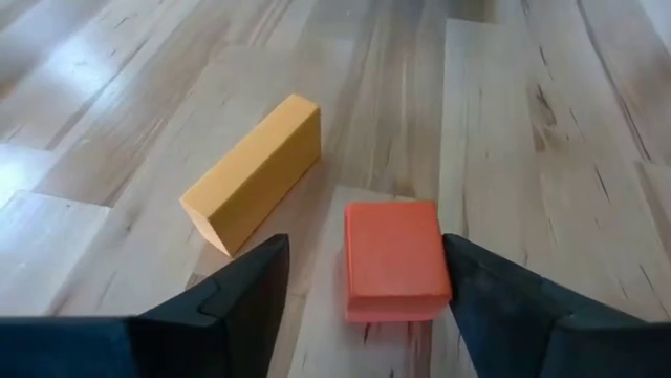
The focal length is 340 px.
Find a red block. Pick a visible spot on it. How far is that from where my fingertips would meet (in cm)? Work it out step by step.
Where the fingertips would meet: at (369, 251), depth ~ 11.0 cm
Red block: at (399, 289), depth ~ 9.3 cm
Forward = object depth - fingertip depth = 9.3 - 11.0 = -1.7 cm
Right of the fingertips ~ 0.7 cm
Down from the fingertips ~ 0.7 cm
Distance = sqrt(forward**2 + right**2 + down**2) = sqrt((-1.7)**2 + 0.7**2 + 0.7**2) = 2.0 cm
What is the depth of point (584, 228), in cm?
13.6
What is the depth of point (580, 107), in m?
0.175
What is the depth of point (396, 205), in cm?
10.8
